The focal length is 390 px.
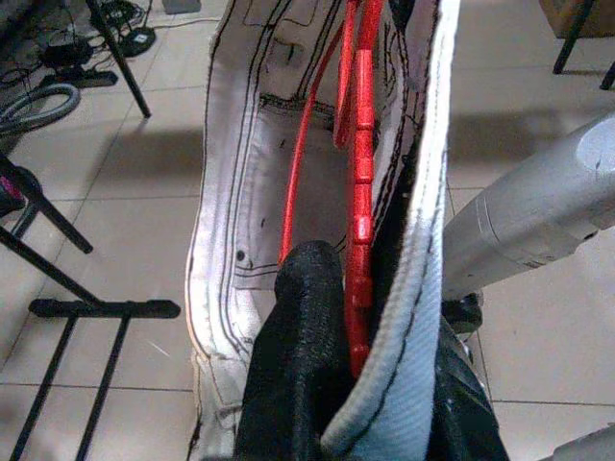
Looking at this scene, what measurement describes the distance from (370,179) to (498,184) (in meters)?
0.376

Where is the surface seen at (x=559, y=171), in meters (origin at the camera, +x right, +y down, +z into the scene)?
(0.209, -0.051, 0.331)

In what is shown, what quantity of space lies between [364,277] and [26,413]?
1112mm

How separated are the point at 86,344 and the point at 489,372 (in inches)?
36.13

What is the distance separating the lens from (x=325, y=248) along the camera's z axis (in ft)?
0.269

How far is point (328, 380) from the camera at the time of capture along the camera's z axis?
0.059 meters

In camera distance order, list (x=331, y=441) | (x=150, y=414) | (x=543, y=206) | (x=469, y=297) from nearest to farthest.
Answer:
(x=331, y=441) < (x=543, y=206) < (x=469, y=297) < (x=150, y=414)

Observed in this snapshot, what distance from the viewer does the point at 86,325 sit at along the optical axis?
3.106 ft

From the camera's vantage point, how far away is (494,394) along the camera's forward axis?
82.1 cm

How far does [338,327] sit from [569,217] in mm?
348

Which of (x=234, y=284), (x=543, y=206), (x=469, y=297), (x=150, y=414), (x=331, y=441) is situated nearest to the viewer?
(x=331, y=441)

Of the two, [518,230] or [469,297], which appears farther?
[469,297]

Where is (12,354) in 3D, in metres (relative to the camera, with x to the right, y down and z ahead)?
(-0.729, 0.301, 0.944)

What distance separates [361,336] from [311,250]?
2.3cm

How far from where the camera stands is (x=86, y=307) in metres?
0.974

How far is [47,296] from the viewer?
1.023 meters

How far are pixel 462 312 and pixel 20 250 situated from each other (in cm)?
81.7

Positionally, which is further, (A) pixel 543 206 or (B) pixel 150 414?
(B) pixel 150 414

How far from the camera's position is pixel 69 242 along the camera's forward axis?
44.29 inches

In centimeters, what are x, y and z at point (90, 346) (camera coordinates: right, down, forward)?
(-52.4, 27.2, 91.7)

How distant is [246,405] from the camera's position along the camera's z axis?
62mm

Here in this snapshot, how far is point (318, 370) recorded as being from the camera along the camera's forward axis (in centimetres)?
5.8

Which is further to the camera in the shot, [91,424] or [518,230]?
[91,424]
